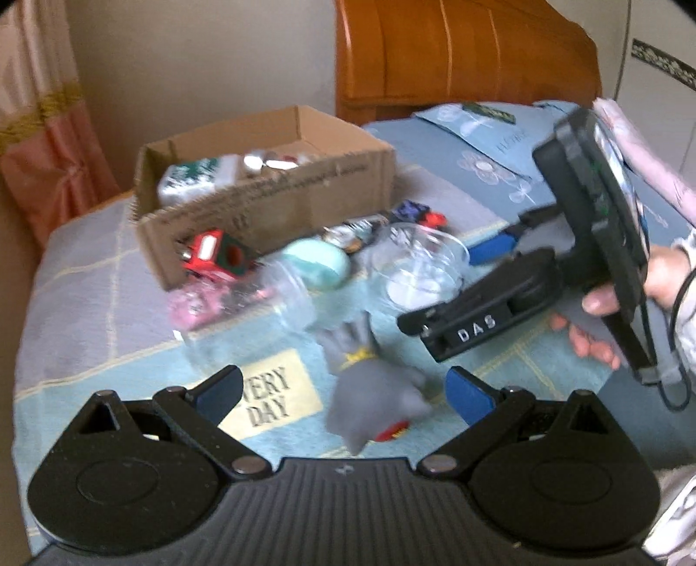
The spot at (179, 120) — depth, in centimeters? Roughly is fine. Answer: ~76 cm
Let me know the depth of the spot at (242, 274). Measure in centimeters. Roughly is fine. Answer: ~24 cm
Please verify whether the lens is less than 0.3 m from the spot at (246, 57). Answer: no
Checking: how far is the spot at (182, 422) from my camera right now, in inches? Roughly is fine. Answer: ~3 in
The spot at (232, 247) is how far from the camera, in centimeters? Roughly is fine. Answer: ~23 cm
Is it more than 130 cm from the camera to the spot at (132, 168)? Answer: no
